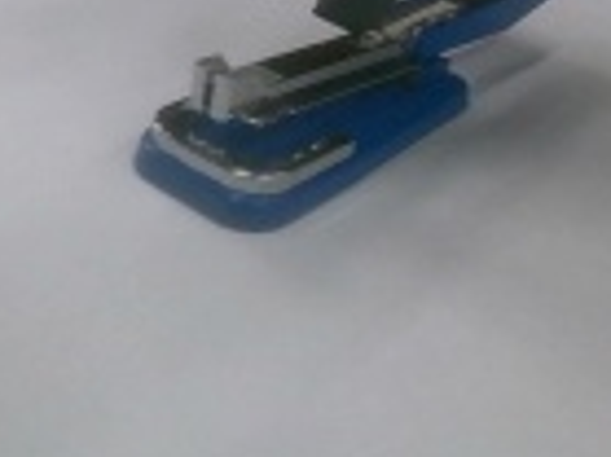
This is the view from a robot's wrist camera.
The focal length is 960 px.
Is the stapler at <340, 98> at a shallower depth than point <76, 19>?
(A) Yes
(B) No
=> (A)
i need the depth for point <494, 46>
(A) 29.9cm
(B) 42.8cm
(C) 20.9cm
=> (B)
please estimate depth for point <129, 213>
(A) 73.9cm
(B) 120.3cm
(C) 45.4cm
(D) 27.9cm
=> (D)
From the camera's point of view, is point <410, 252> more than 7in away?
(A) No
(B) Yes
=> (B)
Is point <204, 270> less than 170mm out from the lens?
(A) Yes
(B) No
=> (B)
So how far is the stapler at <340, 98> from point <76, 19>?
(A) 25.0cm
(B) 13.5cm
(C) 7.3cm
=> (B)
